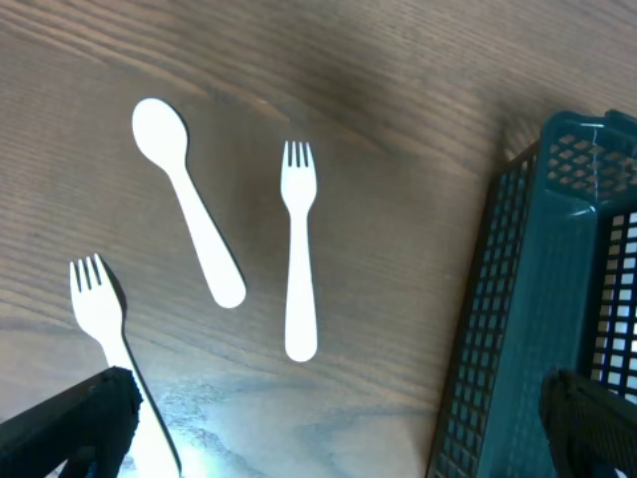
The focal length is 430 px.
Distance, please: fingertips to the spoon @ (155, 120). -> About 27.5 cm.
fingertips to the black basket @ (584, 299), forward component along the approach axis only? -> Approx. 22.2 cm.
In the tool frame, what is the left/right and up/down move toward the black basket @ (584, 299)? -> 20.3 cm to the right, 12.5 cm down.
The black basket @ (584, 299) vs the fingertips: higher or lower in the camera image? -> Higher.
